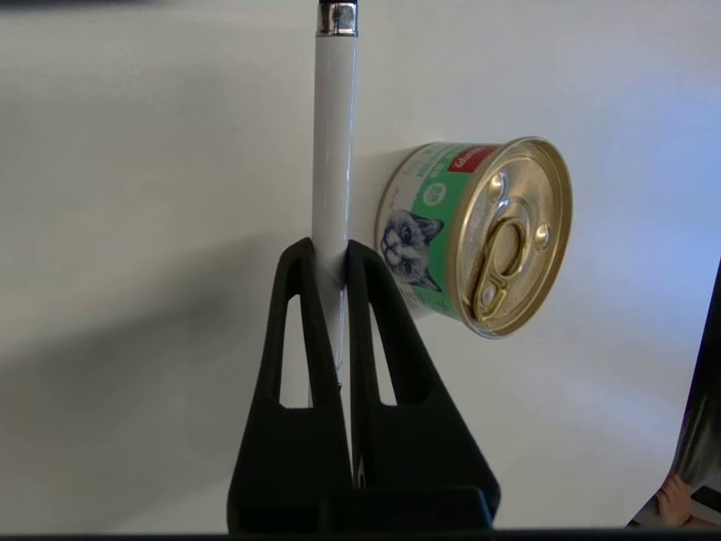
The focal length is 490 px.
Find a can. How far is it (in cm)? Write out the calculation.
Position in the image: (472, 234)
Endpoints: (434, 311), (514, 140)
Span in the image = sqrt((514 - 434)**2 + (311 - 140)**2) = 189 px
True span ~ 6.0 cm
Distance from the camera = focal length * true span / span in the image = 490 * 6.0 / 189 = 15.6 cm
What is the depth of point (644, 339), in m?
0.377
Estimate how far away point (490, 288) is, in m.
0.162
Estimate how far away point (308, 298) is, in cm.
10.4
